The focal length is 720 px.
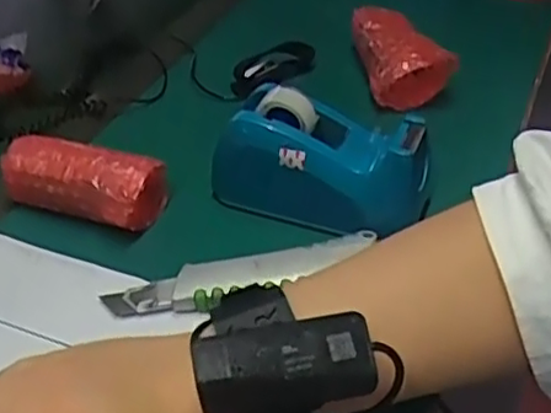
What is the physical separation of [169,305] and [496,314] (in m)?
0.192

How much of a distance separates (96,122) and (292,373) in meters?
0.376

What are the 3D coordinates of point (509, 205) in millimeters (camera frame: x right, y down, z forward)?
(106, 0, 323)

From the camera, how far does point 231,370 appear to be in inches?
10.70

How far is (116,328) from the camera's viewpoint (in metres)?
0.421

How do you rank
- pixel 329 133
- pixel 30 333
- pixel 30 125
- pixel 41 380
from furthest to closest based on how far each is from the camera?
1. pixel 30 125
2. pixel 329 133
3. pixel 30 333
4. pixel 41 380

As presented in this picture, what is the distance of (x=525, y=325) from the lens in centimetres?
31.3

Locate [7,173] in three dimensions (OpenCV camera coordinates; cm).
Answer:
(-17.7, -2.2, 48.8)

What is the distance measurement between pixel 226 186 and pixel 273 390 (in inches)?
9.16

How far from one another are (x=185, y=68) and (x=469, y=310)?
15.47 inches

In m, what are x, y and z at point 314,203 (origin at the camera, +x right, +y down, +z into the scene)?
(0.025, -0.002, 0.474)

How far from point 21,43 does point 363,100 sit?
305 mm

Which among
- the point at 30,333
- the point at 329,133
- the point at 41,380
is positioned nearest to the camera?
the point at 41,380

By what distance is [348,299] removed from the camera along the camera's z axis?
333 millimetres

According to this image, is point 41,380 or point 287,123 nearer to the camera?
point 41,380

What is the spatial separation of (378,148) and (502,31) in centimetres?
36.5

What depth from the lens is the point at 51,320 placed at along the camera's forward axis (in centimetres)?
42.4

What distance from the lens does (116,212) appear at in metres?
0.463

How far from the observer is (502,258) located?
1.030 ft

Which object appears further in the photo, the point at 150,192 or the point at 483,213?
the point at 150,192

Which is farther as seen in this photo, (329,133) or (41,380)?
(329,133)

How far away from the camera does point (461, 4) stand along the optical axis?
2.490 feet

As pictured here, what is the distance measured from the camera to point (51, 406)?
28.8 cm
